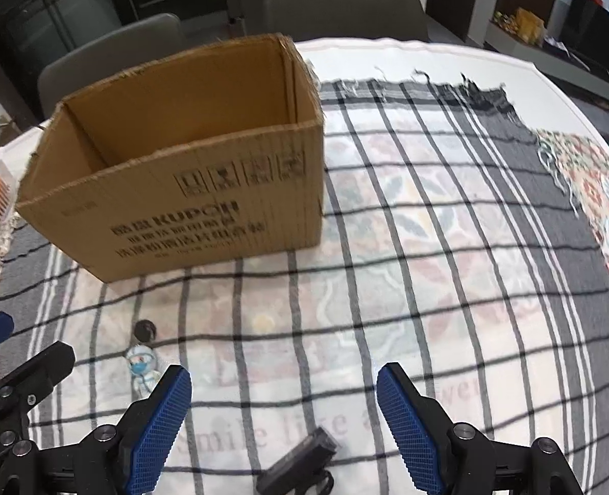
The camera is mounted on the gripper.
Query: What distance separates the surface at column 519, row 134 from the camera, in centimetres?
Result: 39.4
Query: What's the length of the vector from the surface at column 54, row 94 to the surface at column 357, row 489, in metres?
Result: 0.850
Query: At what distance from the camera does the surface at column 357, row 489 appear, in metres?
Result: 0.192
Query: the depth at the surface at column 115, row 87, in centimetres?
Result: 23.5
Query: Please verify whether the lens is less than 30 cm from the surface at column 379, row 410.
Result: Yep.
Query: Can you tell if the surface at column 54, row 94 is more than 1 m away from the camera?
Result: Nope.
